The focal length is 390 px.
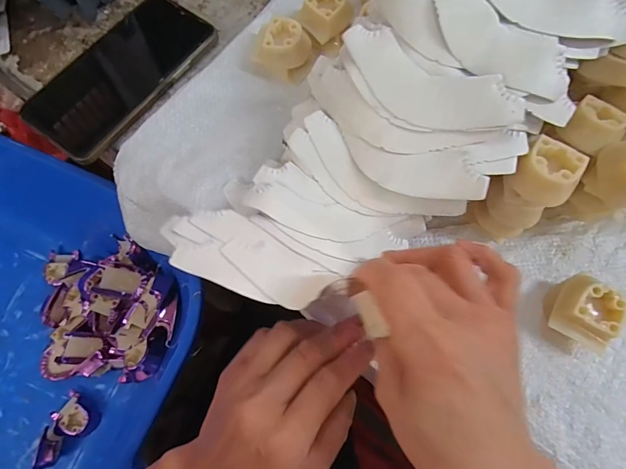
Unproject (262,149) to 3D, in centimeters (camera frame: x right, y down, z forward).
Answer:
(-4.0, -6.8, 31.1)

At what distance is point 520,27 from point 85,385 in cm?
59.8

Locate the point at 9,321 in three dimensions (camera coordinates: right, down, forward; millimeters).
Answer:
(-409, 118, 528)

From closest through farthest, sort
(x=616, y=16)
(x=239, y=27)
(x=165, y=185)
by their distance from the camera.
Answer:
(x=616, y=16), (x=165, y=185), (x=239, y=27)

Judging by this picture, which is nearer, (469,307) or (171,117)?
(469,307)

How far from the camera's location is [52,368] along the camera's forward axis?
1.615 feet

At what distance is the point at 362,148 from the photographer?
25.5 cm

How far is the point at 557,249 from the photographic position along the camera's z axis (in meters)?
0.288

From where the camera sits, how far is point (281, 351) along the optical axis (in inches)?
8.79

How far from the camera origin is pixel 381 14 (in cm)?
24.9

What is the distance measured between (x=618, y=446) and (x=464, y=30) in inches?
11.15

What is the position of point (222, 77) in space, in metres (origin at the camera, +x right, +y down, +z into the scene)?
(-0.078, -0.135, 0.331)

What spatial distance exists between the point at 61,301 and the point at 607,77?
61.0cm

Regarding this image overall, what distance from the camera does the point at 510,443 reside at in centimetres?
16.2

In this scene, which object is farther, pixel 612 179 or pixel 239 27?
pixel 239 27

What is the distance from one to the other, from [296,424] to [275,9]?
0.341 meters

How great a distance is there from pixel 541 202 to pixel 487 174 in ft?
0.127

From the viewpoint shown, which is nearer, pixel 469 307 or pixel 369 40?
pixel 469 307

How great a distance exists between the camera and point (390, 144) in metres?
0.248

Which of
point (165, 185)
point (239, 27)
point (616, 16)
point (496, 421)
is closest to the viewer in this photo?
point (496, 421)

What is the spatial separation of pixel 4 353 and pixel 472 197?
607mm

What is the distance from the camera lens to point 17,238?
1.814ft

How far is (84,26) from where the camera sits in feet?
1.163
